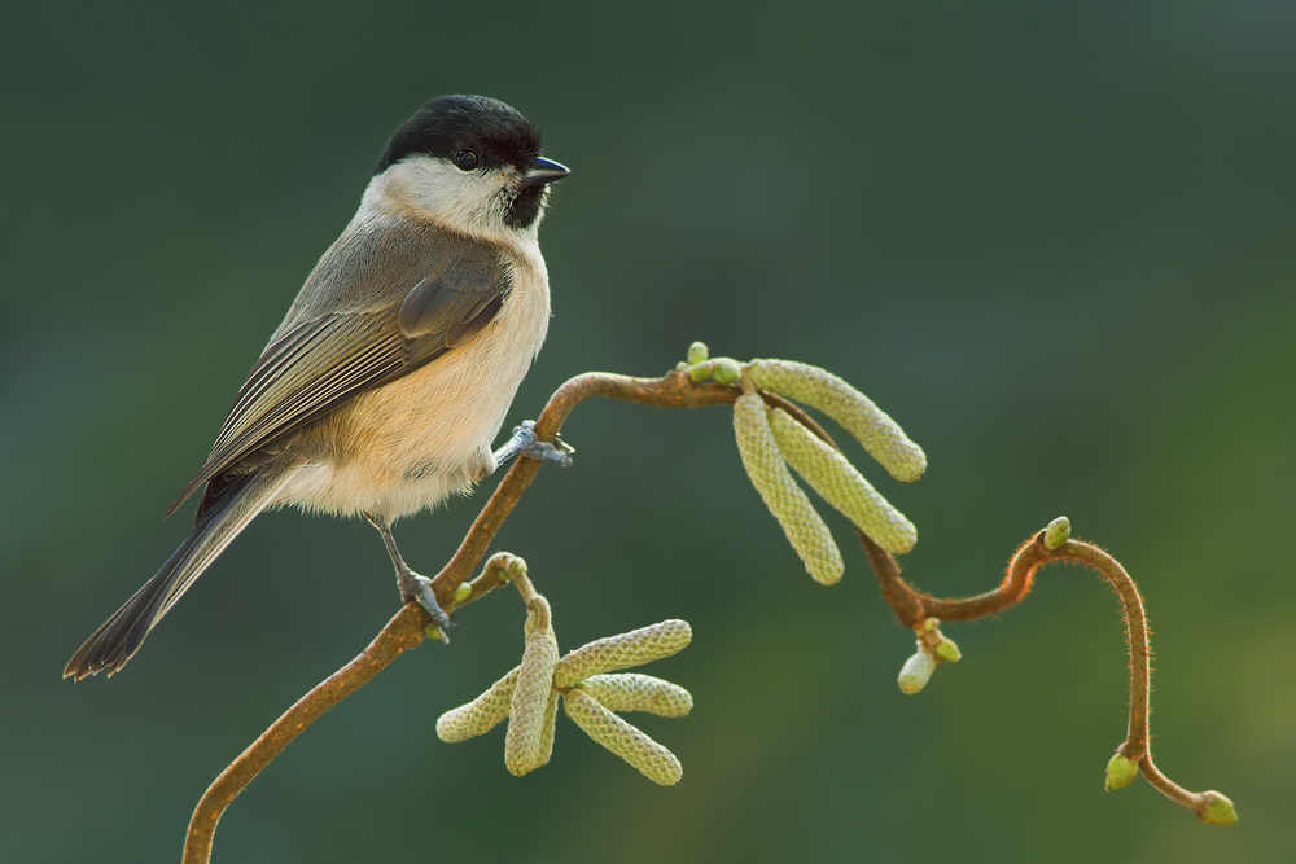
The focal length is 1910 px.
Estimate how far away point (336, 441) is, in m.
0.296
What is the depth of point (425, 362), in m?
0.299
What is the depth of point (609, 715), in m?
0.226
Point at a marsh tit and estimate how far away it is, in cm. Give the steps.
Position in the image: (385, 355)
Edge pixels: (115, 671), (535, 132)
Span in pixels = √((535 − 115)² + (671 − 132)²) = 683 px
Physical span ≈ 10.8 cm
Depth = focal length × physical span ÷ span in pixels = 1910 × 10.8 ÷ 683 = 30.2 cm
